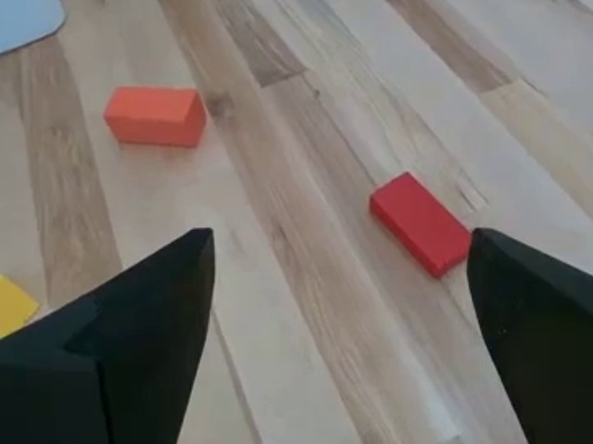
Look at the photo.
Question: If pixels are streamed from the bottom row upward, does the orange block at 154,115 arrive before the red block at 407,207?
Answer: No.

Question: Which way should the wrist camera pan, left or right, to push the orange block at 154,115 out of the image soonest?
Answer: Right.

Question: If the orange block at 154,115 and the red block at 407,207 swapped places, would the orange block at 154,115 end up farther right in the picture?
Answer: Yes.

